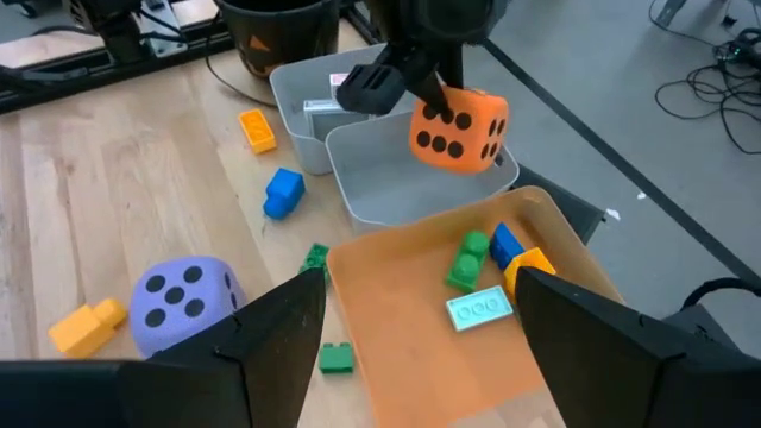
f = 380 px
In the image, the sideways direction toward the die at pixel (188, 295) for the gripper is left.
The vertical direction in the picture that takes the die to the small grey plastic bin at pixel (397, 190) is up.
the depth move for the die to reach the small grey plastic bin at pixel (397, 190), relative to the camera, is farther
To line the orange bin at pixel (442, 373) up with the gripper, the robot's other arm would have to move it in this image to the left.
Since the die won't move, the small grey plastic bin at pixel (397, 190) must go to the left in the image to meet it.
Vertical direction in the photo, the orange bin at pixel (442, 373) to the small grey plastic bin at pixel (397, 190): up.
